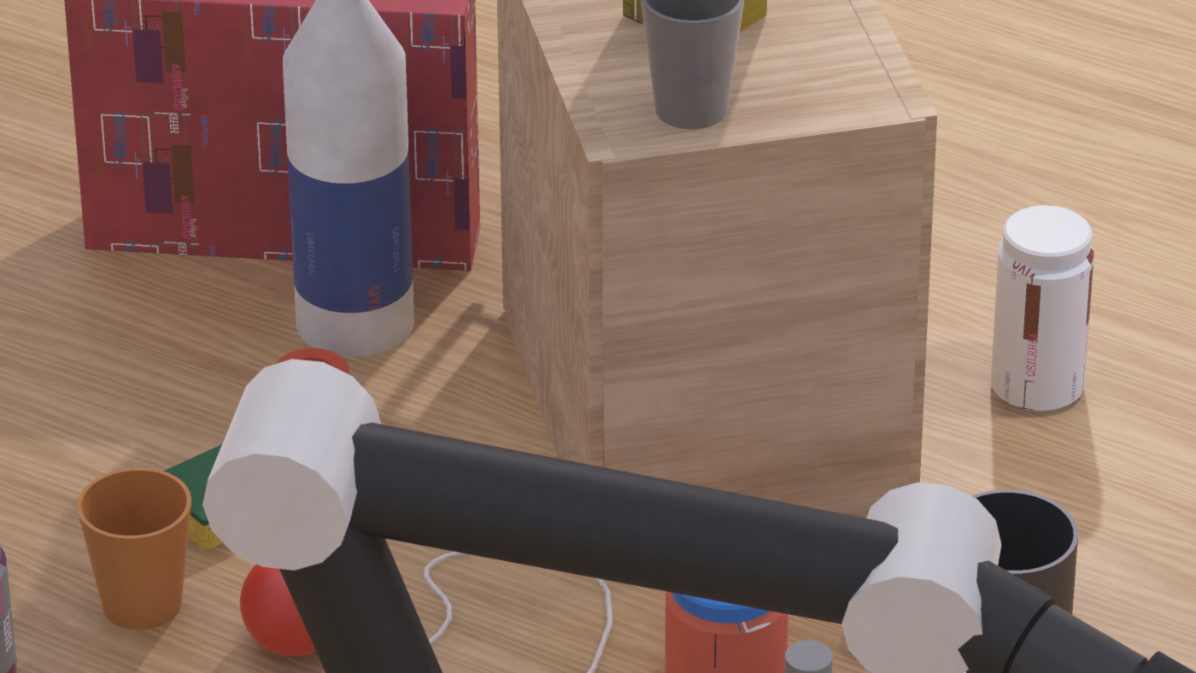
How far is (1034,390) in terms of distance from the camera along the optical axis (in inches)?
132.32

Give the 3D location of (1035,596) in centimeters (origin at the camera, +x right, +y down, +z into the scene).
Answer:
(24.9, 14.8, 265.6)

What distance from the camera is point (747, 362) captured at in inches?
125.40

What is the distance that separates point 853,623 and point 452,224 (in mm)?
912

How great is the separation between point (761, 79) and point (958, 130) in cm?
56.3

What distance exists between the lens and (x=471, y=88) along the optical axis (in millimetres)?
3460

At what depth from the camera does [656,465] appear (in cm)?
322.0

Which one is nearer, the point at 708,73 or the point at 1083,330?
the point at 708,73

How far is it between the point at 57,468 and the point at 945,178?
750 millimetres

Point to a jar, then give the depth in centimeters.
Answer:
(1042, 308), 331.8 centimeters

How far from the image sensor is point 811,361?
10.491ft

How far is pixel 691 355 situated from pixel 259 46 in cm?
46.0

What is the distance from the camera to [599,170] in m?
3.067

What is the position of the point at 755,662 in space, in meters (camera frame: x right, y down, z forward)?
(0.104, 0.215, 3.075)

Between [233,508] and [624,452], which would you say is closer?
[233,508]

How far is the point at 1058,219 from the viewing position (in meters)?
3.327

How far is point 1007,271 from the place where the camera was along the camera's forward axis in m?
3.317

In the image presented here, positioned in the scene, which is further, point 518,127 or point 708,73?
point 518,127
